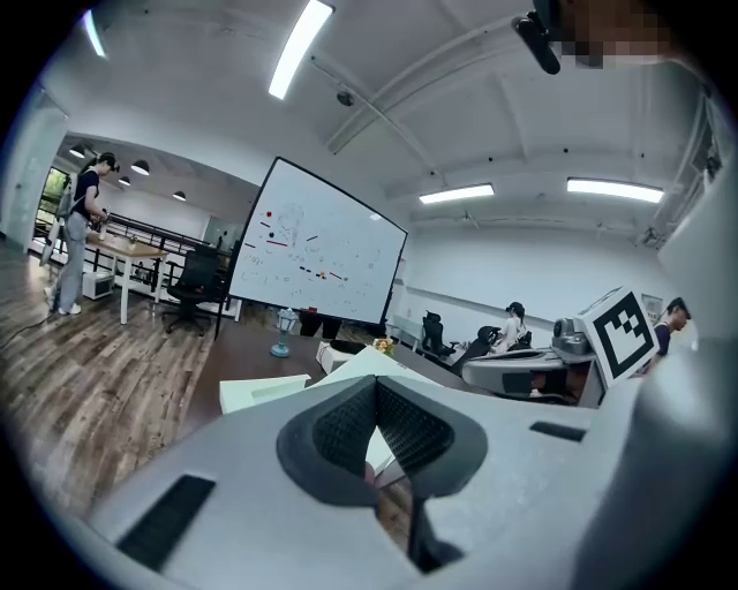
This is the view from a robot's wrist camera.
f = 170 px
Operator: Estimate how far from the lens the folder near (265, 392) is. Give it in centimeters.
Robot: around 31.9cm
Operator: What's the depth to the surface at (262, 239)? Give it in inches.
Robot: around 35.3in
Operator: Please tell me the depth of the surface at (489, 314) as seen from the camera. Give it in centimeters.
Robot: around 296.1cm
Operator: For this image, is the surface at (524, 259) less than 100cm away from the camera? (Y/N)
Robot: N
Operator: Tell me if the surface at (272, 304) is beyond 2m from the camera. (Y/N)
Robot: N
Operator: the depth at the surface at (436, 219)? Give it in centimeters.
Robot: around 369.6cm
